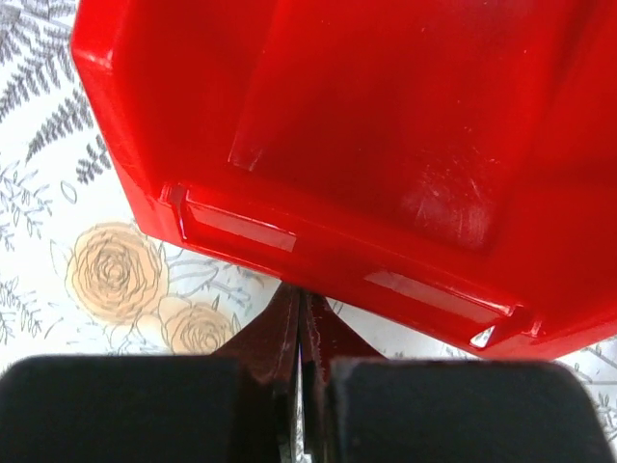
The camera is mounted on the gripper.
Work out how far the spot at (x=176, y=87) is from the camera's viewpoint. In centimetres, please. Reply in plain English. The spot at (x=176, y=87) lies at roughly 8.9 centimetres from the camera.
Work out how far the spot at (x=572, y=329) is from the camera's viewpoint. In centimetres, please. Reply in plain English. The spot at (x=572, y=329) lies at roughly 9.8 centimetres from the camera.
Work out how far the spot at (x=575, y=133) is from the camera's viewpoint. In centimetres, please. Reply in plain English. The spot at (x=575, y=133) lies at roughly 13.1 centimetres from the camera.
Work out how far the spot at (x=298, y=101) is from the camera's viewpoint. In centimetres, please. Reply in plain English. The spot at (x=298, y=101) lies at roughly 14.2 centimetres from the camera.
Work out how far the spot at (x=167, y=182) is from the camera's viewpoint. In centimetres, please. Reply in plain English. The spot at (x=167, y=182) lies at roughly 10.1 centimetres from the camera.
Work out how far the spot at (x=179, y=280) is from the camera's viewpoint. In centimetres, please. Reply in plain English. The spot at (x=179, y=280) lies at roughly 15.6 centimetres from the camera.
